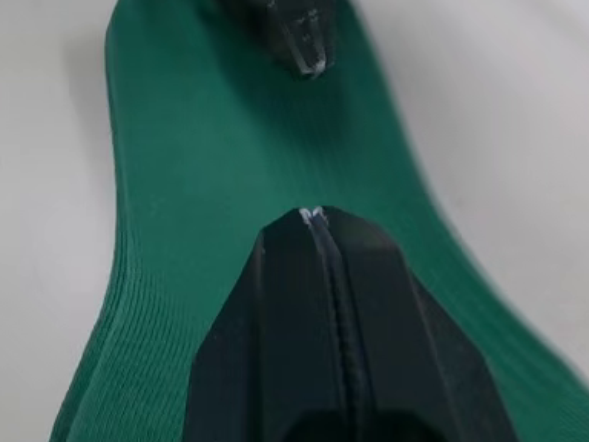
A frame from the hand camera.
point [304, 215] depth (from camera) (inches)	3.4
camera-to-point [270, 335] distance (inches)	2.5
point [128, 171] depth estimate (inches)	6.1
